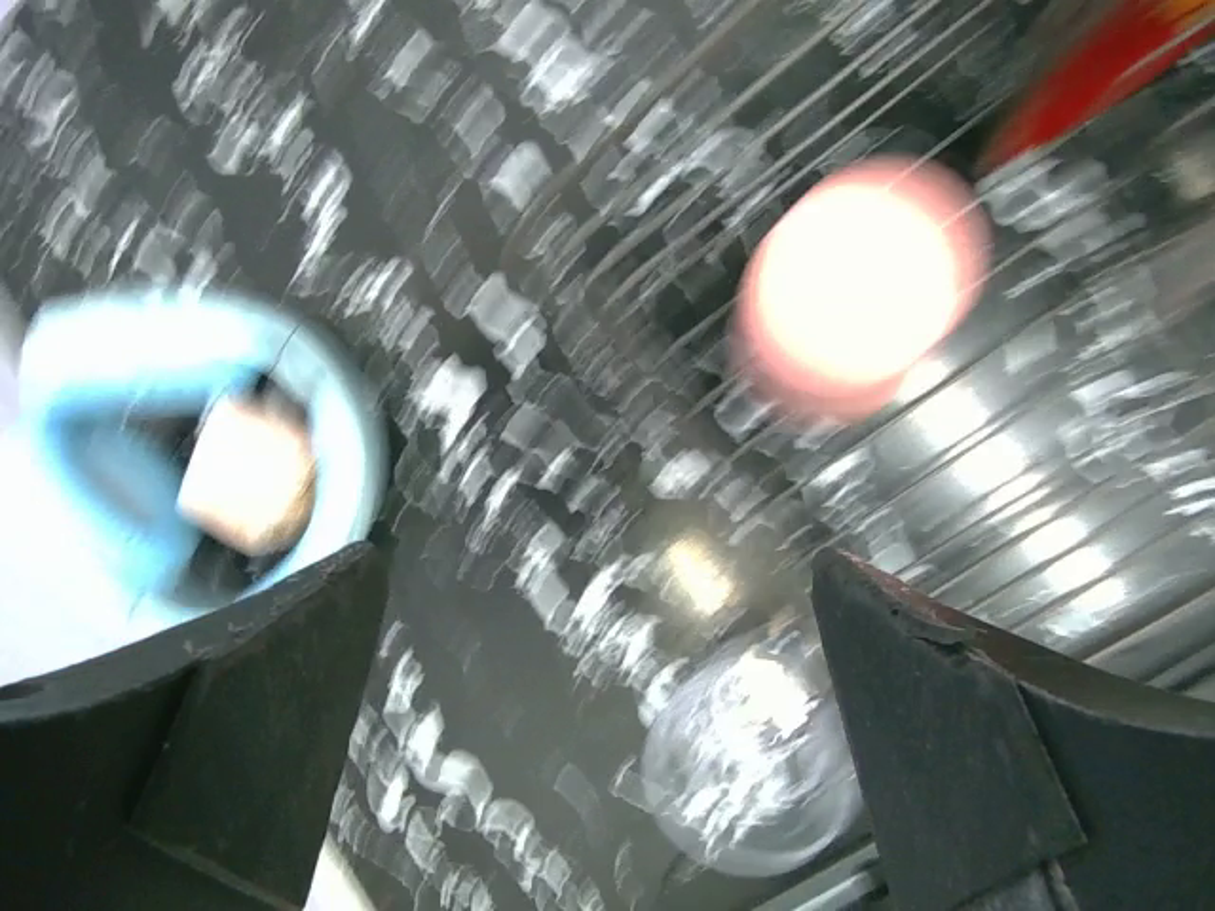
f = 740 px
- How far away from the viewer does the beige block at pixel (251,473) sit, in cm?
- Its depth is about 39.2 cm.
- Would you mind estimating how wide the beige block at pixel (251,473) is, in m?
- About 0.066 m across.
